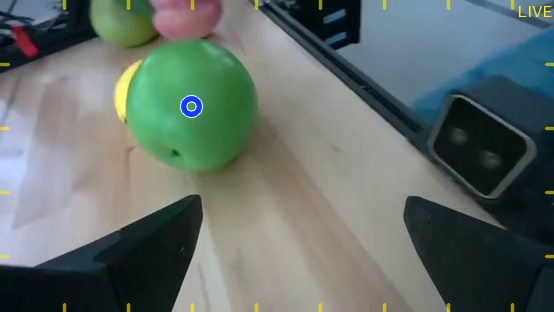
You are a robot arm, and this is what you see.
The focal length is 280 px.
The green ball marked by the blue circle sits 15.2 centimetres from the camera.
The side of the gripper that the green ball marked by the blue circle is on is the left.
